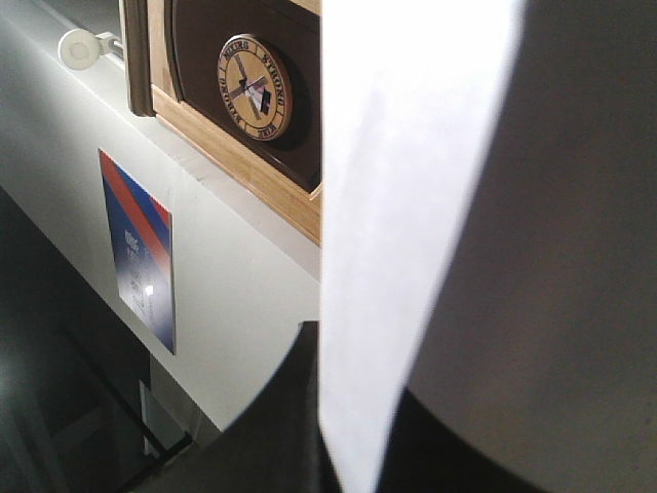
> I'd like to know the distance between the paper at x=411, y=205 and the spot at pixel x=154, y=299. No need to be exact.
150cm
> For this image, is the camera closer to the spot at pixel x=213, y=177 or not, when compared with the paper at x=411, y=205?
no
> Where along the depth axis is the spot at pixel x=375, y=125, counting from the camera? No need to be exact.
8cm
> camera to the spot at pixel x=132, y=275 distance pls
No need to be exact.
151cm
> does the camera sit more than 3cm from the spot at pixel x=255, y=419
yes
